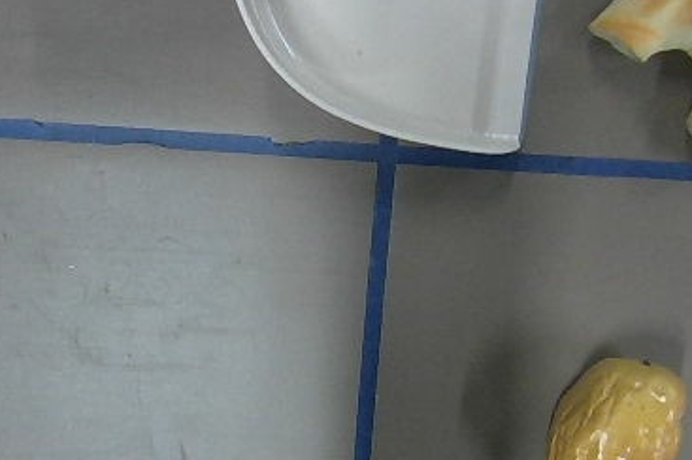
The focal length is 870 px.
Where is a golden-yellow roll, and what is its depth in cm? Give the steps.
Position in the image: (619, 438)
Edge pixels: (550, 423), (678, 455)
Span in pixels = sqrt((678 - 550)^2 + (455 - 423)^2) = 132 px
True span: about 6.8 cm
Depth = focal length * true span / span in pixels = 870 * 6.8 / 132 = 44.8 cm
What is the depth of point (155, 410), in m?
0.49
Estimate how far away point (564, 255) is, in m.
0.49
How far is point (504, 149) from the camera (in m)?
0.46
